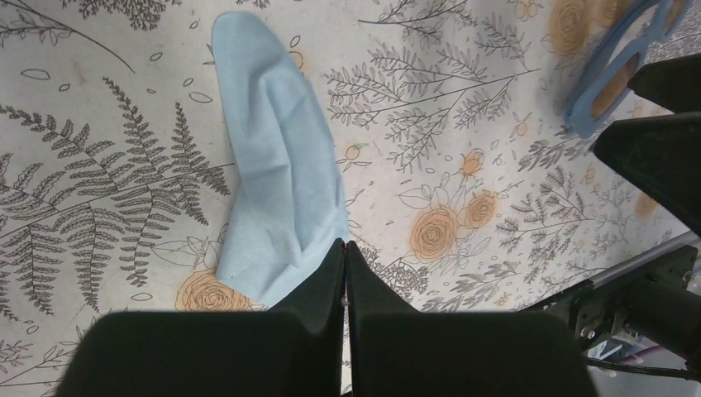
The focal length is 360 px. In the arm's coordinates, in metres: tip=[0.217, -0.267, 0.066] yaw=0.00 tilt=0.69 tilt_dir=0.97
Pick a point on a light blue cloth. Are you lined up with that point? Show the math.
Light blue cloth: at (288, 222)
Where the gripper would land if lowered straight down: (311, 212)
Offset right in the image ≈ -0.013 m
Offset up in the image ≈ -0.005 m
Image right, in the arm's axes = (cos(yaw), sin(yaw)) = (cos(0.00), sin(0.00)) = (1.000, 0.000)
Image up, in the arm's axes = (-sin(yaw), cos(yaw)) = (0.000, 1.000)
Move = offset right × image right + offset up × image up = -0.013 × (1.000, 0.000) + (-0.005) × (0.000, 1.000) = (-0.013, -0.005) m
New position = tip + move = (0.217, -0.267) + (-0.013, -0.005) = (0.204, -0.272) m
Length of the move = √((-0.013)² + (-0.005)²) = 0.014 m
Lined up (within 0.02 m)? 0.014 < 0.02, so yes
